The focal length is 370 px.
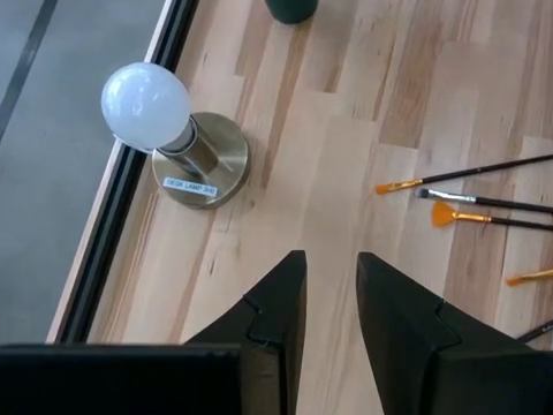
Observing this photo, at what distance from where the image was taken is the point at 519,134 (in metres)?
0.326

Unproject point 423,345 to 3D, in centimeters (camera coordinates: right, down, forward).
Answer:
(2.4, 2.3, 6.0)

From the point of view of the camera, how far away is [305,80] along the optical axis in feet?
1.267

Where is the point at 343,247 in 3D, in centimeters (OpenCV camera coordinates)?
(6.2, 3.7, 34.0)

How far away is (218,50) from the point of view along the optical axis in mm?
418

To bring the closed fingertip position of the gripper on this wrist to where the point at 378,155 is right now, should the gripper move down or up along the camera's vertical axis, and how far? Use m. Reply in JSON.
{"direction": "up", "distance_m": 0.070}

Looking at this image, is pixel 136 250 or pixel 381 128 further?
pixel 136 250

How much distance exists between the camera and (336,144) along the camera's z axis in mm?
363

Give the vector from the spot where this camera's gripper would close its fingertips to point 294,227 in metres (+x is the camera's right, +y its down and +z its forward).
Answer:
(0.001, -0.001, 0.245)

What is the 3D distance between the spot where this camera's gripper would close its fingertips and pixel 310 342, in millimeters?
241

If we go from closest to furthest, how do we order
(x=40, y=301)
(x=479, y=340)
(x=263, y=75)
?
(x=479, y=340)
(x=263, y=75)
(x=40, y=301)

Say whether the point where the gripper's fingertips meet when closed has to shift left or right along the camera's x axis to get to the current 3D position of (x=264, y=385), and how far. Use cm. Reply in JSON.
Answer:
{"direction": "left", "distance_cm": 1.8}

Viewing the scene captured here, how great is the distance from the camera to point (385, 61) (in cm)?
37.1

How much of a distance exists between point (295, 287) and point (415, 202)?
0.920ft

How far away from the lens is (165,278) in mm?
371

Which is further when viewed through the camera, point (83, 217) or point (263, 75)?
point (83, 217)

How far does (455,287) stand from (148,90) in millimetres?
285

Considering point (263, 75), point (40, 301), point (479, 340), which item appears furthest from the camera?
point (40, 301)

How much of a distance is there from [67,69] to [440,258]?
5.707ft

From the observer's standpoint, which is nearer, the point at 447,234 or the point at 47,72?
the point at 447,234

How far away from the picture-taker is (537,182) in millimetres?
313

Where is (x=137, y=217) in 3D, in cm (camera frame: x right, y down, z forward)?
(-14.3, 1.0, 39.3)

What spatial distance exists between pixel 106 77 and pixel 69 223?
0.598 m

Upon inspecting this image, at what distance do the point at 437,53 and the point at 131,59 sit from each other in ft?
4.768

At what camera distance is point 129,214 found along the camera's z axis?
39.6cm

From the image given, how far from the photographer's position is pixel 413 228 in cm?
32.9
